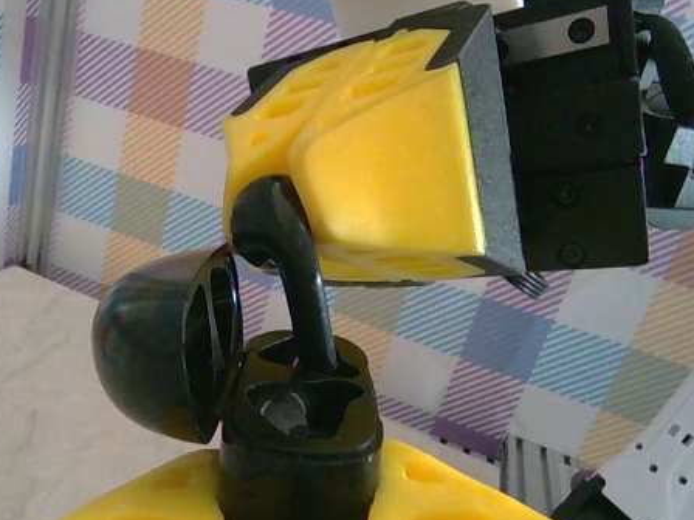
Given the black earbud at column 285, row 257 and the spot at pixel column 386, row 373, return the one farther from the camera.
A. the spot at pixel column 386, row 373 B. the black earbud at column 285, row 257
A. the spot at pixel column 386, row 373
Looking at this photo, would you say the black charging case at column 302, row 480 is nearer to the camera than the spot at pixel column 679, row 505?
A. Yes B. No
A. Yes
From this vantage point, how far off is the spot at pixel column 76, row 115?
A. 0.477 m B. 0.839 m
B. 0.839 m
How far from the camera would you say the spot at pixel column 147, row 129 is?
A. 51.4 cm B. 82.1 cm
B. 82.1 cm
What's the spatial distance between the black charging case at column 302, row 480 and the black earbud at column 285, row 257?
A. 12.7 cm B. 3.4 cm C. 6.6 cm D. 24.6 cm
B. 3.4 cm
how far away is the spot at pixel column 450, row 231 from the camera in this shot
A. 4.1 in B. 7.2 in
A. 4.1 in
